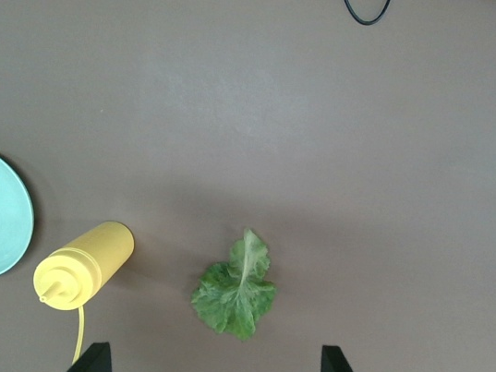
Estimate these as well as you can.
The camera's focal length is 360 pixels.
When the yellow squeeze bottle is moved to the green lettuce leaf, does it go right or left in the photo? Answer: right
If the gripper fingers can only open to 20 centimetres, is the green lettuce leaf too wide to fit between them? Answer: no
